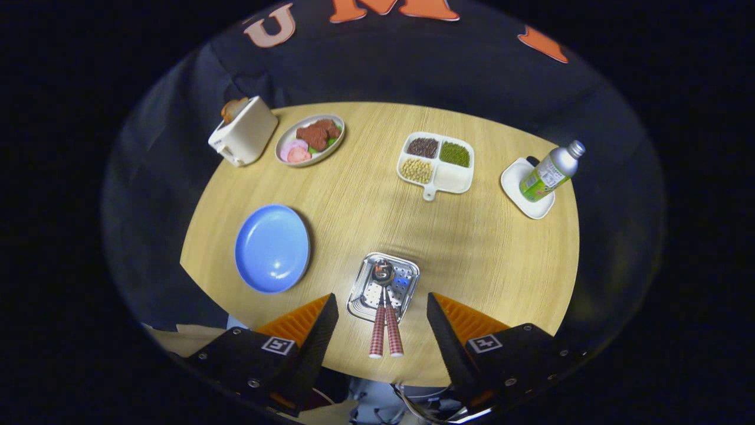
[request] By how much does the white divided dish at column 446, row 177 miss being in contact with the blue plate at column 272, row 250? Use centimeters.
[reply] 21.8cm
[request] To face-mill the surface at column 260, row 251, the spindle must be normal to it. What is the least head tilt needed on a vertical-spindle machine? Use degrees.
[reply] 4°
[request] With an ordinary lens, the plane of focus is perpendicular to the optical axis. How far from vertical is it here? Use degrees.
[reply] 68°
